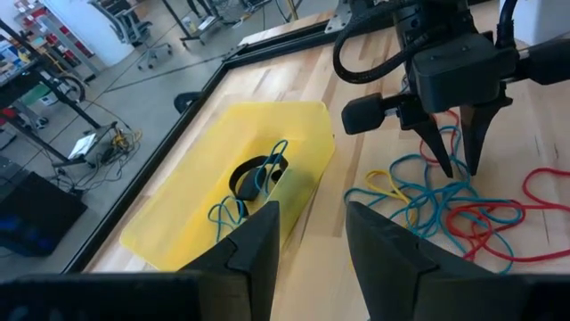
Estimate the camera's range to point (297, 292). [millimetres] Approximately 279 millimetres.
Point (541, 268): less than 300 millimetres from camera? yes
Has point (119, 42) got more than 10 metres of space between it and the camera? no
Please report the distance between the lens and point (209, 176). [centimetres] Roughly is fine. Somewhere near 45 centimetres.
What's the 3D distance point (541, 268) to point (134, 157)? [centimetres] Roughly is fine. It's about 292 centimetres.
